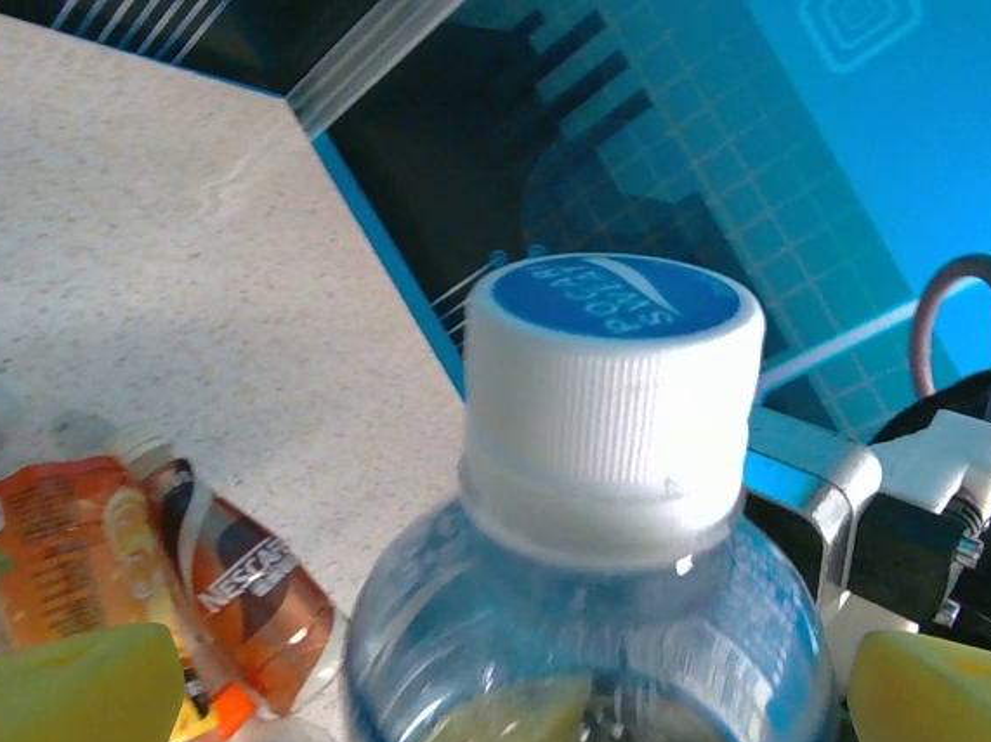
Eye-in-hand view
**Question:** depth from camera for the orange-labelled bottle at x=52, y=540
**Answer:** 25.8 cm

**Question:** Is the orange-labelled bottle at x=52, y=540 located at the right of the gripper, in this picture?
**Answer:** no

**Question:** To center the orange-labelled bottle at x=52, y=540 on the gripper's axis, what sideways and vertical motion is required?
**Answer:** left: 17.8 cm, down: 8.8 cm

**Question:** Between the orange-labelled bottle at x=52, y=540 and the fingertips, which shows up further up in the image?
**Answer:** the orange-labelled bottle at x=52, y=540

